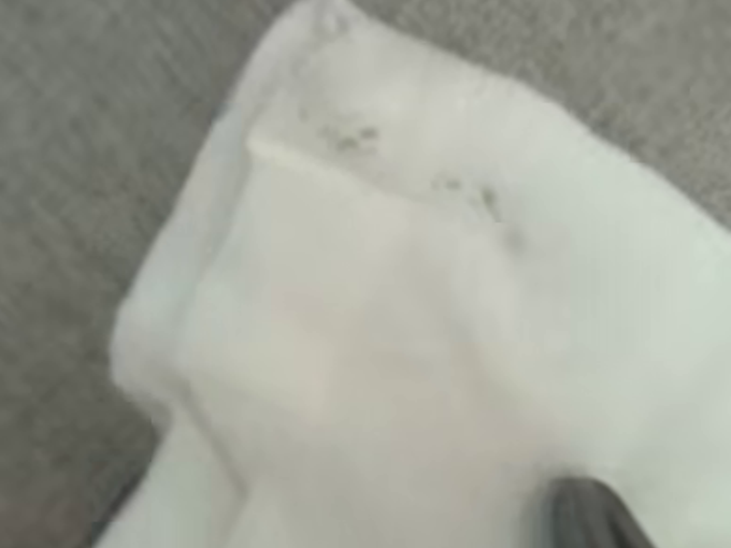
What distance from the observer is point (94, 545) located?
8.7cm

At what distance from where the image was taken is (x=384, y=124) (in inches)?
3.69

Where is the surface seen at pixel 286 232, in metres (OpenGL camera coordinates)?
(-0.008, 0.004, -0.092)

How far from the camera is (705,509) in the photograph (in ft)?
0.324

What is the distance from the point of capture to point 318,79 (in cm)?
9.4

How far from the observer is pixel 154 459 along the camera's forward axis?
0.093 m

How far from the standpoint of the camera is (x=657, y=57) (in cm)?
10.1

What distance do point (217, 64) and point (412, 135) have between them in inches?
0.80

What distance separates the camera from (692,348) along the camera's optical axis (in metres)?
0.099

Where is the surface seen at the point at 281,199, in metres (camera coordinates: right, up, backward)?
(-0.008, 0.007, -0.092)

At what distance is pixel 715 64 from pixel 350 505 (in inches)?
2.37

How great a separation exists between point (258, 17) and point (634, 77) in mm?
39

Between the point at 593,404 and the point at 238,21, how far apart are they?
0.053 metres

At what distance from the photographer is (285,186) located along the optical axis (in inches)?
3.62

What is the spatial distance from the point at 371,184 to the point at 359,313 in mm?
13

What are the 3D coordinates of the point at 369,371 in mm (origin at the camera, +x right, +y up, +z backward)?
(0, -10, -92)

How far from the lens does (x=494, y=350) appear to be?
0.094m

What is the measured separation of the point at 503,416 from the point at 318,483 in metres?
0.020
